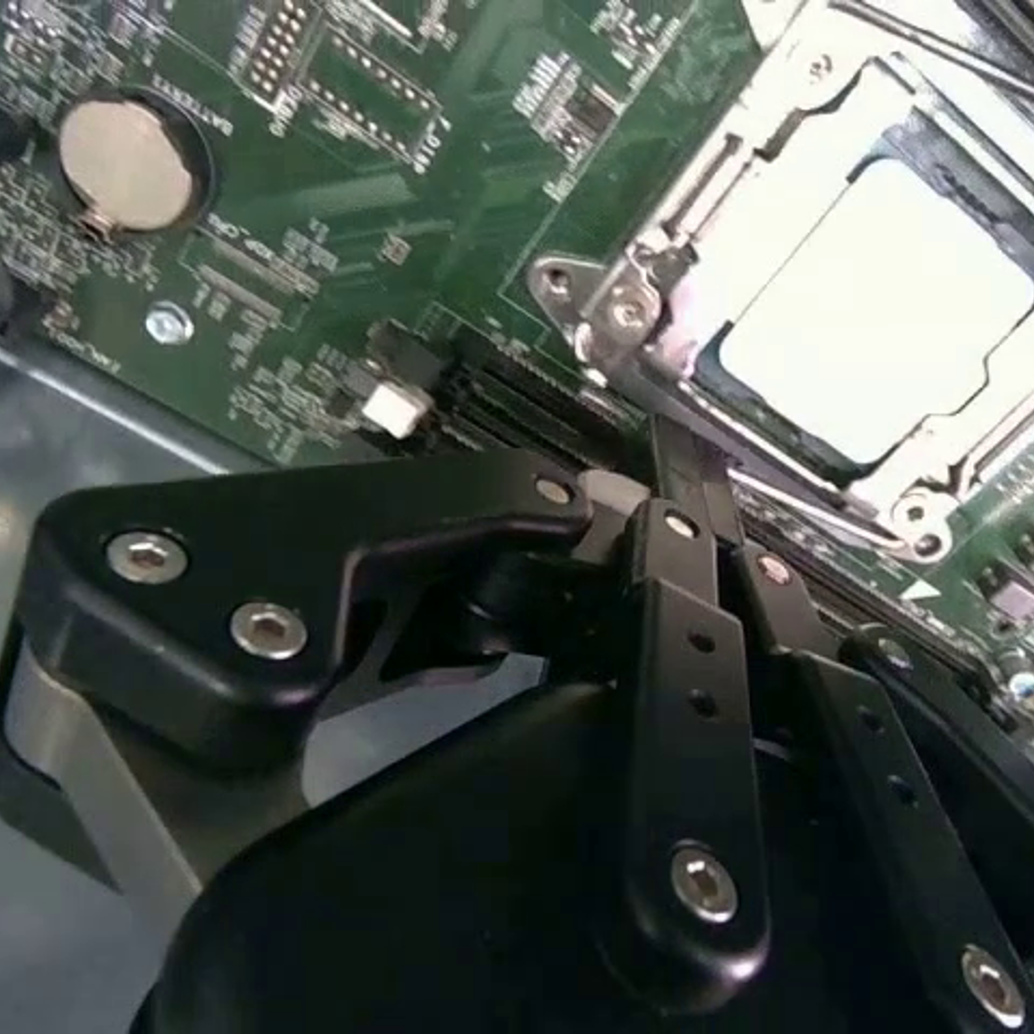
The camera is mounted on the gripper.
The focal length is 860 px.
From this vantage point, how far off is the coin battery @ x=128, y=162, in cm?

It's roughly 13.3 cm from the lens.

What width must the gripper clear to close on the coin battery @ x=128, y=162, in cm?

Best guess: 2.2 cm.

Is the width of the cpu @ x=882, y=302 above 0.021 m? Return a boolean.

True

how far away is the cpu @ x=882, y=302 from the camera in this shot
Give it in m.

Roughly 0.144 m from the viewpoint.

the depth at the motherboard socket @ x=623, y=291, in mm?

Somewhere near 145 mm.

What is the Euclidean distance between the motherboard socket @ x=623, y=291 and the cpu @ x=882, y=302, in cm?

roughly 4.4 cm

